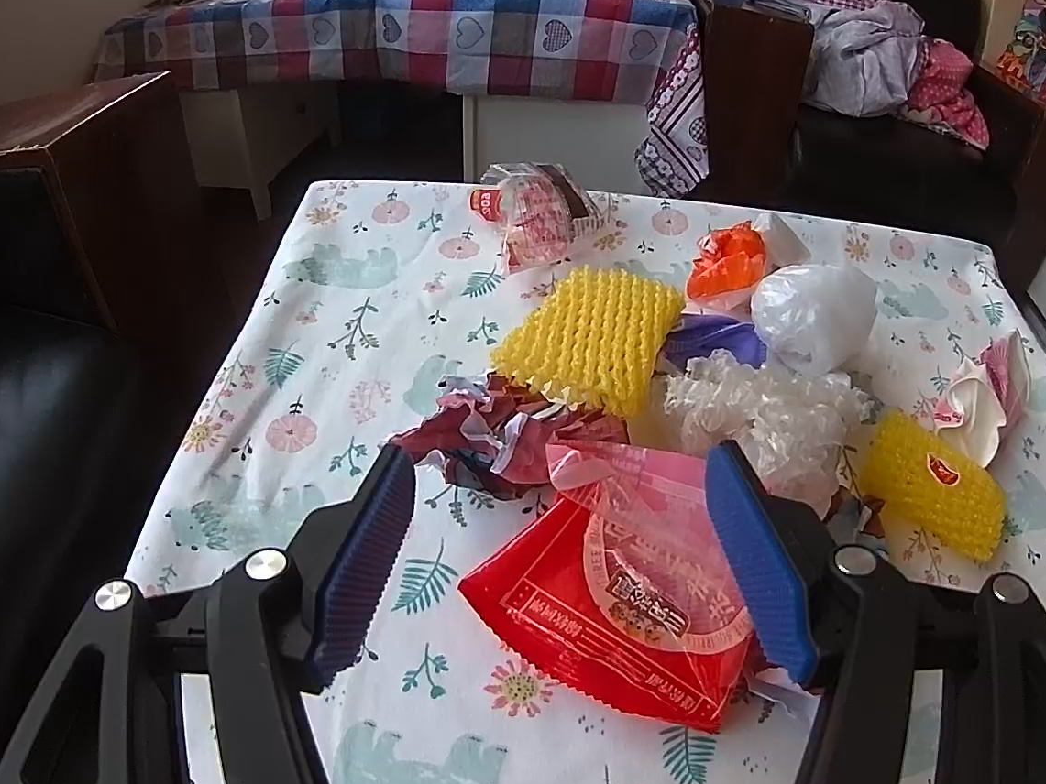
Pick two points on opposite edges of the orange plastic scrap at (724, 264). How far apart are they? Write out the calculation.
Actual span ~ 3.2 cm
Edge pixels: (716, 231), (731, 291)
Apparent span = sqrt((731 - 716)**2 + (291 - 231)**2) = 62 px
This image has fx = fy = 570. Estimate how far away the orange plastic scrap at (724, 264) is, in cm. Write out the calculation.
Depth = focal length * actual span / apparent span = 570 * 3.2 / 62 = 29.4 cm
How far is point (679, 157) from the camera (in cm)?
94.5
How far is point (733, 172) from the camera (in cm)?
95.6
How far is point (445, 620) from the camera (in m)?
0.170
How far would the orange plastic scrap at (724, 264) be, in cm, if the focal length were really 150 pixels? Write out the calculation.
Depth = focal length * actual span / apparent span = 150 * 3.2 / 62 = 7.7 cm
